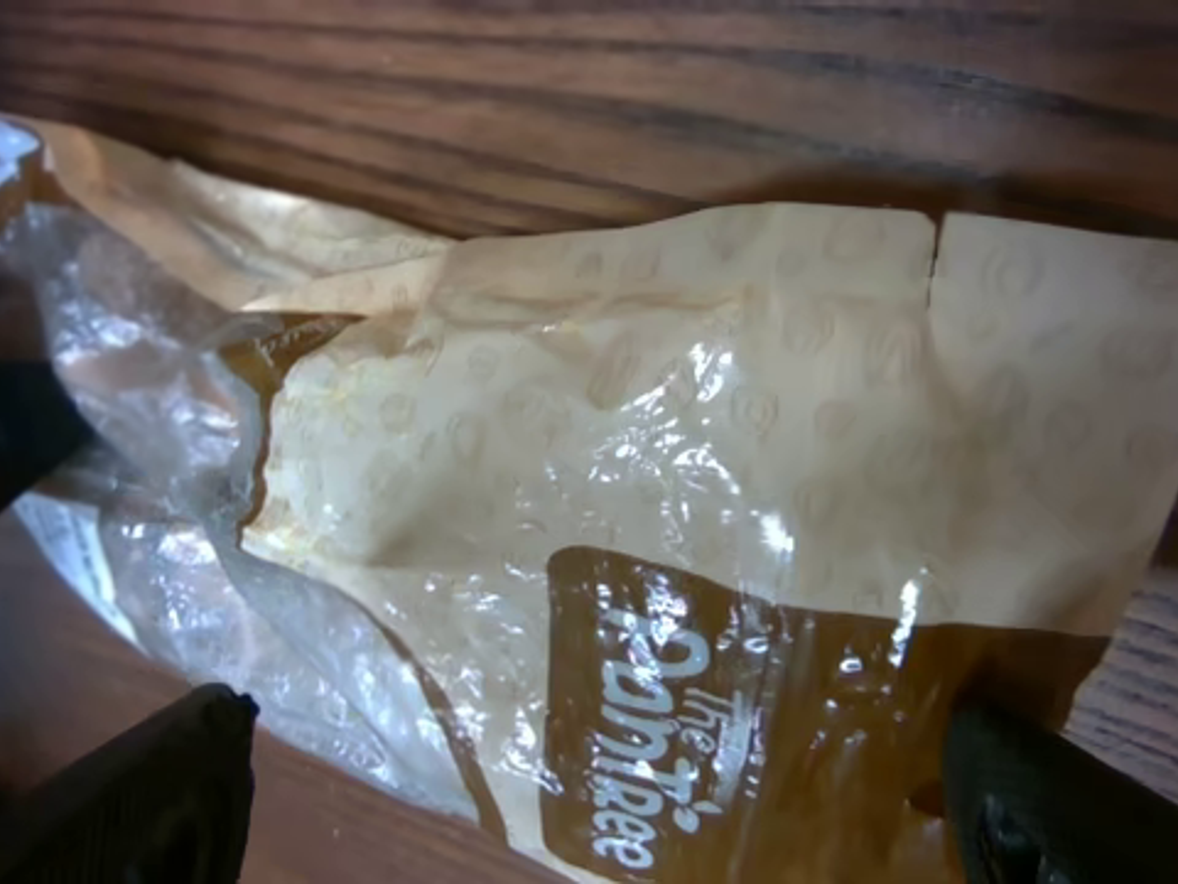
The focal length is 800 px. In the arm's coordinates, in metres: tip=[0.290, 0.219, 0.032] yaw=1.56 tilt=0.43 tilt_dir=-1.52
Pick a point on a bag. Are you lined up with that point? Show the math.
Bag: pixel (649, 492)
Going straight down, the gripper lands at: (653, 669)
Error right in the image ≈ -0.002 m
Error up in the image ≈ 0.025 m
Image right, in the arm's axes = (cos(yaw), sin(yaw)) = (cos(1.56), sin(1.56)) = (0.011, 1.000)
Image up, in the arm's axes = (-sin(yaw), cos(yaw)) = (-1.000, 0.011)
Move = error right × image right + error up × image up = -0.002 × (0.011, 1.000) + 0.025 × (-1.000, 0.011) = (-0.025, -0.002) m
Target = tip + move = (0.290, 0.219) + (-0.025, -0.002) = (0.265, 0.217) m
Length of the move = √((-0.025)² + (-0.002)²) = 0.025 m
Lined up (within 0.02 m)? 0.025 ≥ 0.02, so no
